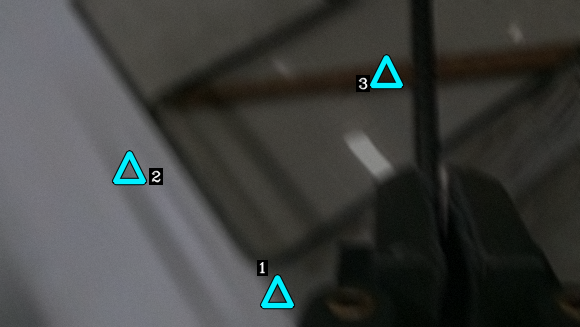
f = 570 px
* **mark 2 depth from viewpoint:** 28.6 cm.
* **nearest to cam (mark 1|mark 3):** Mark 1.
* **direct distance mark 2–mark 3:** 13.3 cm.
